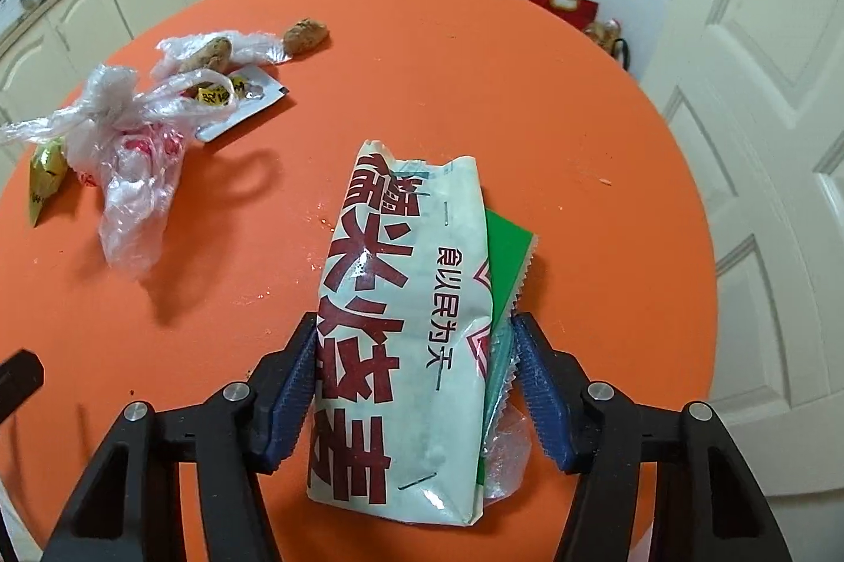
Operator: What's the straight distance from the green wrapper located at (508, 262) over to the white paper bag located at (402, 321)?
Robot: That's roughly 4.0 centimeters.
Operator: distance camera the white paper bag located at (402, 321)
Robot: 10.0 centimeters from the camera.
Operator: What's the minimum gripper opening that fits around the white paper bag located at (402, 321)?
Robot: 4.9 centimeters or so.
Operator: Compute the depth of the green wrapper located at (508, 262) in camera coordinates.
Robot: The depth is 11.5 centimeters.
